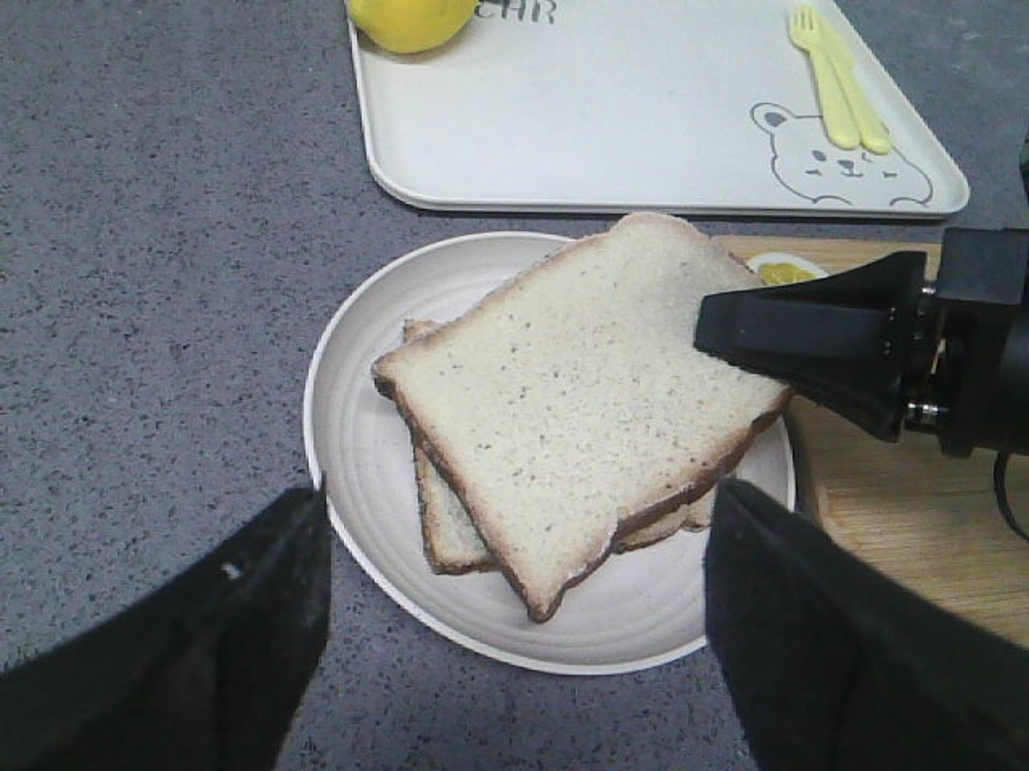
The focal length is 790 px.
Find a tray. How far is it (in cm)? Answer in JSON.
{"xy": [611, 113], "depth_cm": 48.8}
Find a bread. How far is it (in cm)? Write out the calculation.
Pixel: (571, 403)
Edges: (521, 272), (653, 544)
Size in pixels = sqrt((653 - 521)^2 + (544 - 272)^2) = 302 px
True size: about 11.8 cm
Depth = focal length * true size / size in pixels = 790 * 11.8 / 302 = 30.9 cm
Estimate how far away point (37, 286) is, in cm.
32.8
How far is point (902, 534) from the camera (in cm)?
33.0
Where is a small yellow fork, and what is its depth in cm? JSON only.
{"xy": [835, 90], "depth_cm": 54.5}
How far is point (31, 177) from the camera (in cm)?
36.0
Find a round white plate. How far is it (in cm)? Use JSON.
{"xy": [362, 387], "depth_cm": 32.5}
